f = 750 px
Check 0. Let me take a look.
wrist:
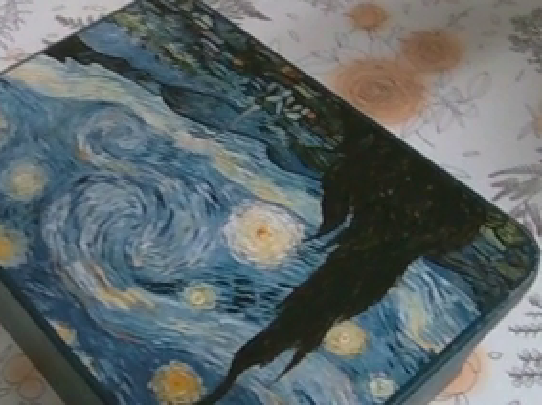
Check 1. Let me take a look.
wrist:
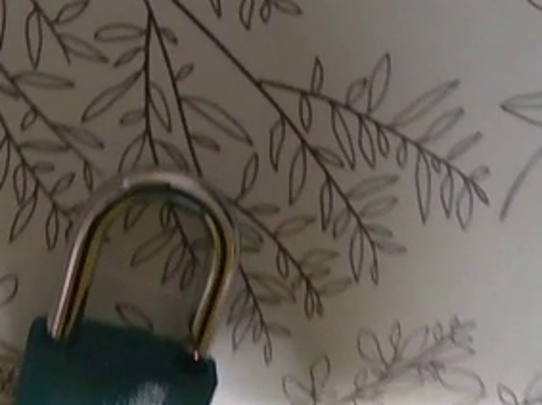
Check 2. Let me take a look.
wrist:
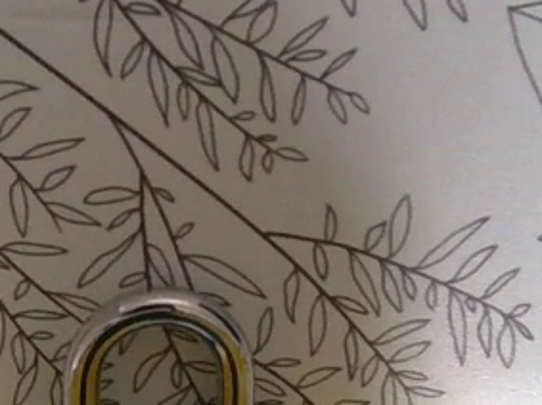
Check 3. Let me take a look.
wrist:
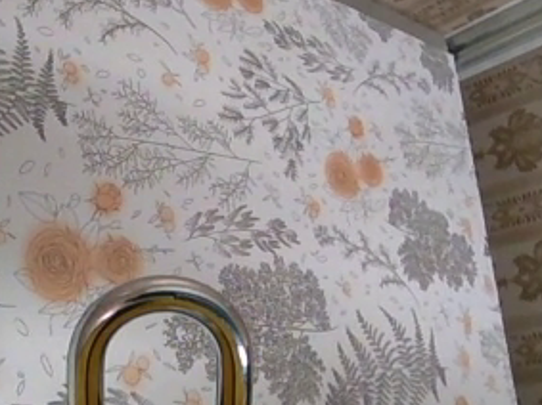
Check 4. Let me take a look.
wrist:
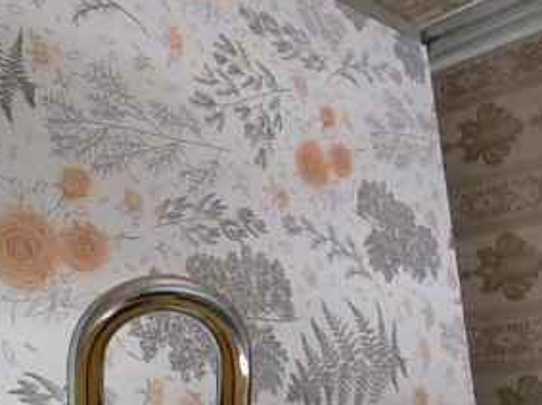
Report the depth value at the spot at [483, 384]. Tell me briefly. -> Roughly 32.6 inches from the viewpoint.
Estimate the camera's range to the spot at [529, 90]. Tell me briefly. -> Depth: 33.4 inches.
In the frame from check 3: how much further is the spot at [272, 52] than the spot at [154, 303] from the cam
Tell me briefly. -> 21.0 inches more distance.
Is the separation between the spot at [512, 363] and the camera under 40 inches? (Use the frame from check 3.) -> yep
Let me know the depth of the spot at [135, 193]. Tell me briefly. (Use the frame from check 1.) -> 3.6 inches.
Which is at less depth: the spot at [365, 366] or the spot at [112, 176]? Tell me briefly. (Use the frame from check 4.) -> Pretty sure it's the spot at [112, 176].
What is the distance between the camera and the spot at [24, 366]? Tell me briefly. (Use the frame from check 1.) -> Maybe 3.7 inches.
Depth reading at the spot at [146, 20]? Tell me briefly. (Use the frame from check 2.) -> The depth is 3.0 inches.
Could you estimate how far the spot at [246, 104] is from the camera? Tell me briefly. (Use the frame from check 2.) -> I'd estimate 3.1 inches.
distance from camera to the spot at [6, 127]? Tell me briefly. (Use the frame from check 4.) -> Looks like 16.2 inches.
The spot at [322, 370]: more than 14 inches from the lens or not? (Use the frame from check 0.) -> nope
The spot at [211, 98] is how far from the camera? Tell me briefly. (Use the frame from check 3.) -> The depth is 21.6 inches.
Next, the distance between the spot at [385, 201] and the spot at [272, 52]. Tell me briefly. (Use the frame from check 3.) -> ~6.5 inches
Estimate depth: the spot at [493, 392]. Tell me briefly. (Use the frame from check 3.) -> 28.5 inches or so.
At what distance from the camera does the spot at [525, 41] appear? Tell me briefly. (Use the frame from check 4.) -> 33.8 inches or so.
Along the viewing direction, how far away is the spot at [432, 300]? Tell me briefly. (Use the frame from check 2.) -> Its depth is about 3.6 inches.
